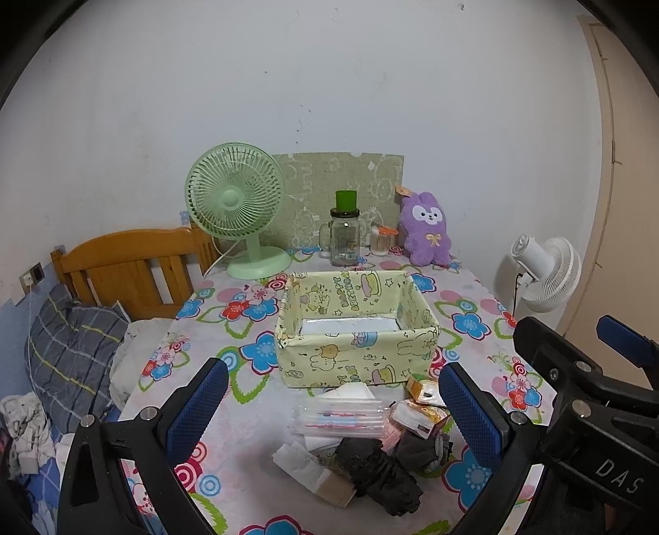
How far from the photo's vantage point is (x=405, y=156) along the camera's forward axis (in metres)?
0.63

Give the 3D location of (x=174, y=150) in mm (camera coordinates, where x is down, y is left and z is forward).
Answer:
(-407, 467, 560)

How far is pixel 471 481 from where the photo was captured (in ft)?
0.61

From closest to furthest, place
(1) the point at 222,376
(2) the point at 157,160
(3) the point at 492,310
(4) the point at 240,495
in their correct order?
(1) the point at 222,376 → (4) the point at 240,495 → (3) the point at 492,310 → (2) the point at 157,160

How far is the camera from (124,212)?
623mm

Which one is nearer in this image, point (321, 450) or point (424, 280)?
point (321, 450)

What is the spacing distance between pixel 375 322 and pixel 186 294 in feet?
2.20

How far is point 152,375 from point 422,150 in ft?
2.72

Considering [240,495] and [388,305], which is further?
[388,305]

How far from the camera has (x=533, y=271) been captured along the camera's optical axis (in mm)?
645

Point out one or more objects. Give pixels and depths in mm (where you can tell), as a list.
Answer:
- green fan (237,206): 459 mm
- crumpled black cloth (379,478): 187 mm
- clear plastic pack (338,420)
- yellow box (354,325): 416 mm
- wooden bed (132,268): 701 mm
- glass jar (345,235)

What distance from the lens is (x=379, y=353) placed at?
11.32 inches

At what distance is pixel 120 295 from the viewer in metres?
0.74

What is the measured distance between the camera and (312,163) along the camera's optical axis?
24.99 inches

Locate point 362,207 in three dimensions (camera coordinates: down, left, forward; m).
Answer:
(-0.234, -0.088, 0.706)

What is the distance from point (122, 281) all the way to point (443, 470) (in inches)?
42.21

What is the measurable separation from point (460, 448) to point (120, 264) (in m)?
1.07

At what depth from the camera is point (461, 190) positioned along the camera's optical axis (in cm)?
68.4
